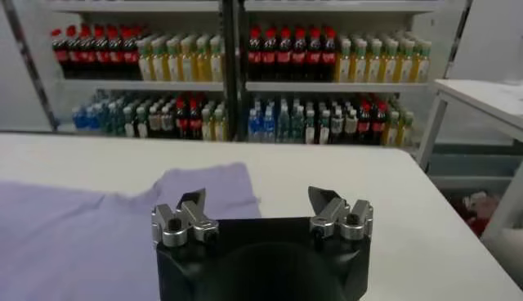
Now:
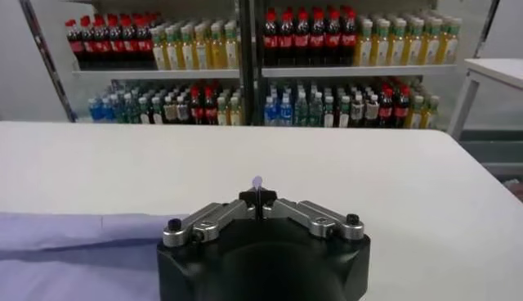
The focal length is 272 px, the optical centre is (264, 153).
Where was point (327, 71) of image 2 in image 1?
[308, 86]
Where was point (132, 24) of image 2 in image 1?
[119, 35]
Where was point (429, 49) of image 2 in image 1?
[403, 68]
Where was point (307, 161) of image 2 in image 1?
[277, 176]
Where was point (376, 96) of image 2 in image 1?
[355, 111]
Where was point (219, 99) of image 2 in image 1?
[204, 111]
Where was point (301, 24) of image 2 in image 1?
[283, 42]
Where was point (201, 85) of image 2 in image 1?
[186, 96]
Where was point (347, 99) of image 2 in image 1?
[328, 113]
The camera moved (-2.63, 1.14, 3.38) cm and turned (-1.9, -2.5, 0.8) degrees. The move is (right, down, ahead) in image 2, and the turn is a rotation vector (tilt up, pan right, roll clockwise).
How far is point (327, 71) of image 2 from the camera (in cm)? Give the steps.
In image 1: (308, 86)
Lens distortion: small
Corrected for the turn = (308, 86) rotated by (1.9, 2.5, -0.8) degrees = (320, 75)
Disparity in x = 320 − 327 = -7 px, too small to triangulate
Estimated depth ≈ 125.3 cm
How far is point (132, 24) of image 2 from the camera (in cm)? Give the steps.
In image 1: (119, 35)
Lens distortion: small
Corrected for the turn = (119, 35) rotated by (1.9, 2.5, -0.8) degrees = (130, 29)
Disparity in y = 29 − 24 = 5 px, too small to triangulate
Estimated depth ≈ 130.0 cm
